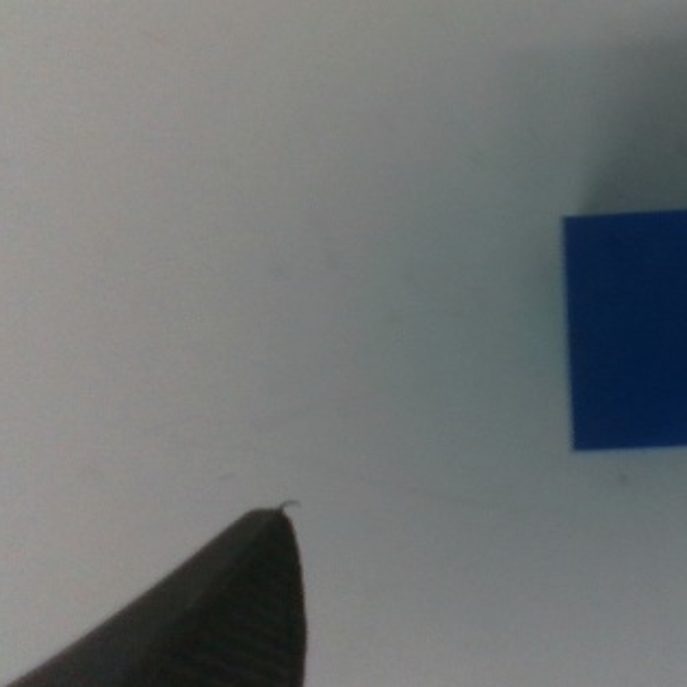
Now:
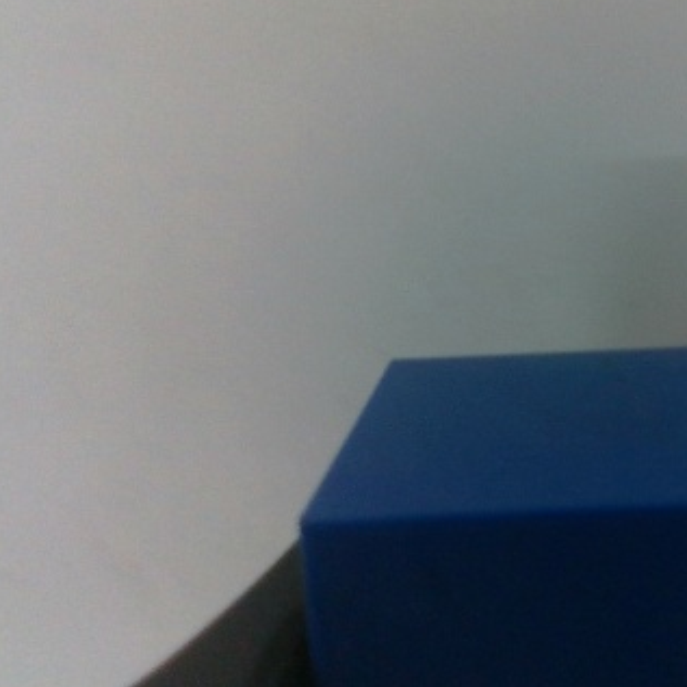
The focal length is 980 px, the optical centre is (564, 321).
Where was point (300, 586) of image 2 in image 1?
on the gripper
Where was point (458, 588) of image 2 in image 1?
moved
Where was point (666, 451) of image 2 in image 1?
on the gripper
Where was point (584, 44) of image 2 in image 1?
out of view
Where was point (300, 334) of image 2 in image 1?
out of view
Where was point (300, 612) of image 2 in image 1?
on the gripper
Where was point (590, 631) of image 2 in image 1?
moved
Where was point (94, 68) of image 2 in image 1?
out of view
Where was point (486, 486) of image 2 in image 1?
on the gripper
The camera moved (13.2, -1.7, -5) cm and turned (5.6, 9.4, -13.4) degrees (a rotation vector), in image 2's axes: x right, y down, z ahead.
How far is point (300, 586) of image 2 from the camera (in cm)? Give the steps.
Same point in image 1: it moves with the camera, so can't triangulate
Estimated depth ≈ 10.2 cm
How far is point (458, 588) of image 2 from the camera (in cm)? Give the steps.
Same point in image 1: it moved, so can't triangulate
Estimated depth ≈ 8.9 cm
